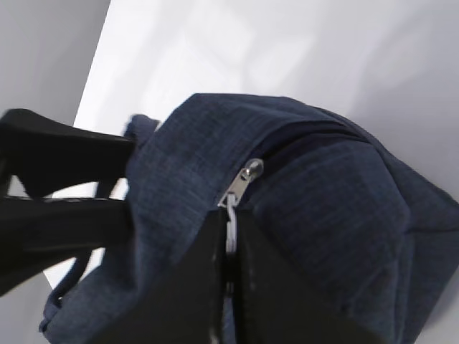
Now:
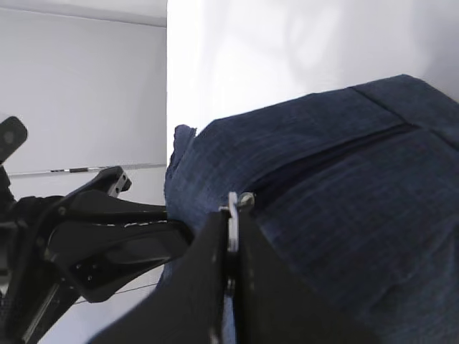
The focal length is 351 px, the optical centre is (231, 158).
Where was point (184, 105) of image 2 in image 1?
[113, 76]
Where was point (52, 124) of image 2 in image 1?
out of view
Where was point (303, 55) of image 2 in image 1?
[263, 64]
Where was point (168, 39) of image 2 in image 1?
out of view
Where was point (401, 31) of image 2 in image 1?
[367, 70]
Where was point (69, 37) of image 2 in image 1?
out of view
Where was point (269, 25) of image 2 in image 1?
[234, 22]
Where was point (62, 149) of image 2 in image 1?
out of view
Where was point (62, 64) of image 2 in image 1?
out of view
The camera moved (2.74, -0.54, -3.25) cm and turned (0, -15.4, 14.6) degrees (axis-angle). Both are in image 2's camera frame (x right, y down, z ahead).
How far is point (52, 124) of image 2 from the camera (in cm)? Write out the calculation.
Same point in image 1: out of view, so can't triangulate
Depth by eye ~ 101.5 cm
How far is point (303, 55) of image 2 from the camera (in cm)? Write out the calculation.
Same point in image 1: (263, 64)
Lens distortion: small
Without the rotation = (263, 64) rotated by (0, 15.4, -14.6) degrees = (335, 41)
Disparity in x = 335 - 303 = 32 px
Pixels from centre = 335 - 231 = 104 px
Depth = (focal length * move right - pixels from centre * move ahead) / disparity = (351 * 2.74 - 104 * (-3.25)) / 32 = (961.74 - (-338)) / 32 = 1299.74 / 32 = 40.6 cm
